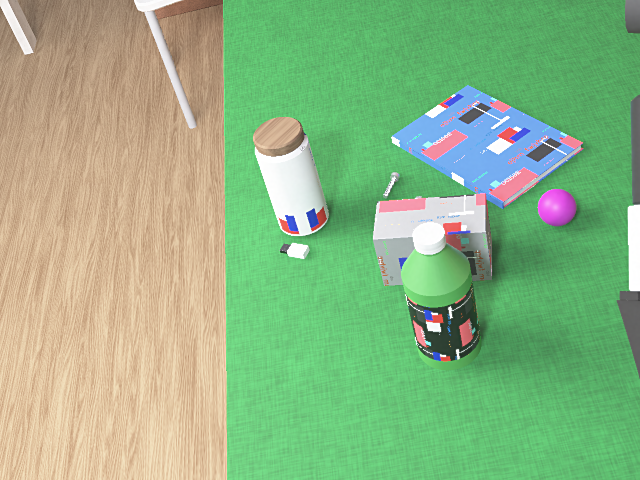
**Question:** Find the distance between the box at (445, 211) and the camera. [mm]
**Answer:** 1034 millimetres

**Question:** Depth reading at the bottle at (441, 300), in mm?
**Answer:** 902 millimetres

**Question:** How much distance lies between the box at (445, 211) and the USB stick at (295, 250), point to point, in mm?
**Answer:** 202 millimetres

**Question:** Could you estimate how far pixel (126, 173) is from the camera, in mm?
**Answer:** 2957 millimetres

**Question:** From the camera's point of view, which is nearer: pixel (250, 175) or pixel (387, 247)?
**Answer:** pixel (387, 247)

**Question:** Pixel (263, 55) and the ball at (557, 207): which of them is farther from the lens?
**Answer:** pixel (263, 55)

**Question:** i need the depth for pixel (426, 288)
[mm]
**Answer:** 898 millimetres

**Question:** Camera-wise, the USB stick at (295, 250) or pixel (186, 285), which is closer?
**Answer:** the USB stick at (295, 250)

